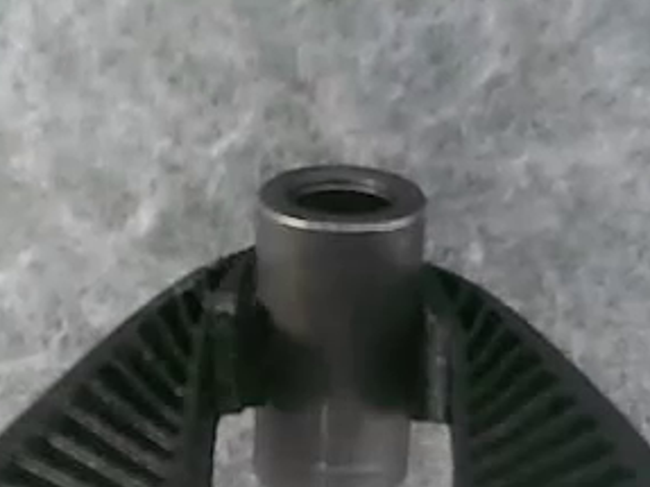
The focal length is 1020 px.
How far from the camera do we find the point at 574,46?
0.399 ft

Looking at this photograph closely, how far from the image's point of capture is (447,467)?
14.3 centimetres

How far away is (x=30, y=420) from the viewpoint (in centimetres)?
9.8

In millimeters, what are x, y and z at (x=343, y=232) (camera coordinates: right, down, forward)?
(2, -1, 108)

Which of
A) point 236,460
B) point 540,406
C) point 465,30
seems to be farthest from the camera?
point 236,460

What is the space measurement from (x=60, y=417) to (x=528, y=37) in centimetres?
6.8

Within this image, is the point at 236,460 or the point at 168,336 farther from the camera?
the point at 236,460

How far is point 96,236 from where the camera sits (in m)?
0.13

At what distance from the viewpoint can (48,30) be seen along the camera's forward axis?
123 millimetres

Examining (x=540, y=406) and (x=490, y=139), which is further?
(x=490, y=139)

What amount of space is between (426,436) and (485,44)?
54mm

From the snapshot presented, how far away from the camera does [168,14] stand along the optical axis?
122mm

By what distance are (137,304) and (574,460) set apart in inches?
2.51

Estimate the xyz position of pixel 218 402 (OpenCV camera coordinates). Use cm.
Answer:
(-1.1, 1.7, 11.3)

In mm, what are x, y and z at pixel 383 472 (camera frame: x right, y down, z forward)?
(7, 26, 119)

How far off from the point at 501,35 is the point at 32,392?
7.6 cm

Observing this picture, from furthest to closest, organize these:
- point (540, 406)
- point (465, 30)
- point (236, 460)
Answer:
point (236, 460) → point (465, 30) → point (540, 406)

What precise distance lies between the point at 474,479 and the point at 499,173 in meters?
0.05

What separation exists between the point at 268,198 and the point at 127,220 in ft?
0.09

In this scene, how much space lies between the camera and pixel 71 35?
12.3 centimetres

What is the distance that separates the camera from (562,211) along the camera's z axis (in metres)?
0.13

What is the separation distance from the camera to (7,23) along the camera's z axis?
0.12m
